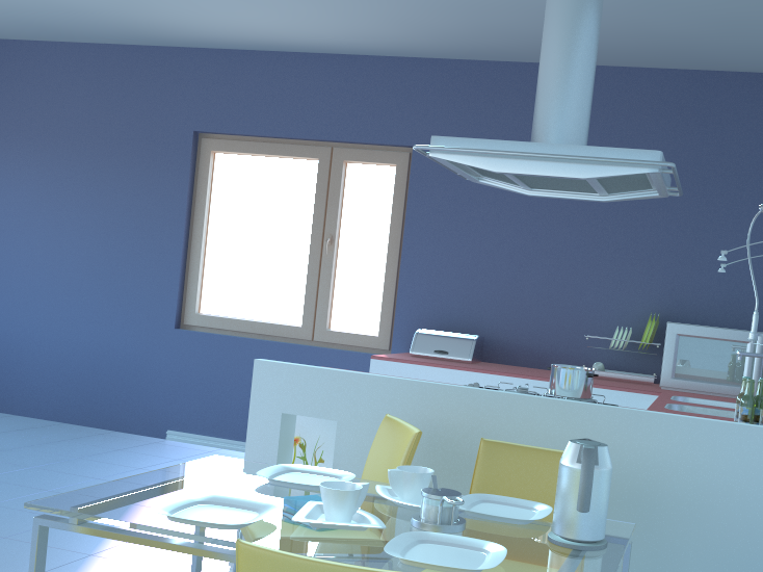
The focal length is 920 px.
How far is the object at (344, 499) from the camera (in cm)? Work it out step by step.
Opposite edges: (320, 488), (368, 488)
True span ≈ 10.2 cm
Span in pixels = 368 − 320 = 48 px
Depth = focal length × true span / span in pixels = 920 × 10.2 / 48 = 195.5 cm
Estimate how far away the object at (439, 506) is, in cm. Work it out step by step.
Opposite edges: (422, 502), (463, 502)
True span ≈ 9.1 cm
Span in pixels = 463 − 422 = 41 px
Depth = focal length × true span / span in pixels = 920 × 9.1 / 41 = 204.2 cm
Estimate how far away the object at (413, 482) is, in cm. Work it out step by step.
Opposite edges: (389, 483), (433, 483)
True span ≈ 10.7 cm
Span in pixels = 433 − 389 = 44 px
Depth = focal length × true span / span in pixels = 920 × 10.7 / 44 = 223.7 cm
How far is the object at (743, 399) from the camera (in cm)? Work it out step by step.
Opposite edges: (747, 376), (741, 421)
True span ≈ 15.7 cm
Span in pixels = √((747 − 741)² + (421 − 376)²) = 45 px
Depth = focal length × true span / span in pixels = 920 × 15.7 / 45 = 321.0 cm
